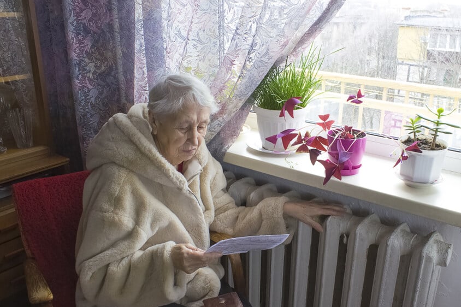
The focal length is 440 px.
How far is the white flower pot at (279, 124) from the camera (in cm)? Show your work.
Edge pixels: (254, 110), (306, 110)
Actual span ≈ 20.0 cm
Apparent span = 306 - 254 = 52 px
Distance = focal length * actual span / apparent span = 440 * 20.0 / 52 = 169.2 cm
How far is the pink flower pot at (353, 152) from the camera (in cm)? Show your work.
Edge pixels: (353, 129), (353, 175)
Actual span ≈ 16.1 cm
Apparent span = 175 - 129 = 46 px
Distance = focal length * actual span / apparent span = 440 * 16.1 / 46 = 154.0 cm
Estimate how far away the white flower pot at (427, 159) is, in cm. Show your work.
Edge pixels: (400, 146), (447, 146)
Actual span ≈ 15.2 cm
Apparent span = 447 - 400 = 47 px
Distance = focal length * actual span / apparent span = 440 * 15.2 / 47 = 142.3 cm
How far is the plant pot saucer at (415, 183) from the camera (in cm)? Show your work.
Edge pixels: (395, 175), (442, 180)
Actual span ≈ 15.8 cm
Apparent span = sqrt((442 - 395)^2 + (180 - 175)^2) = 47 px
Distance = focal length * actual span / apparent span = 440 * 15.8 / 47 = 147.9 cm
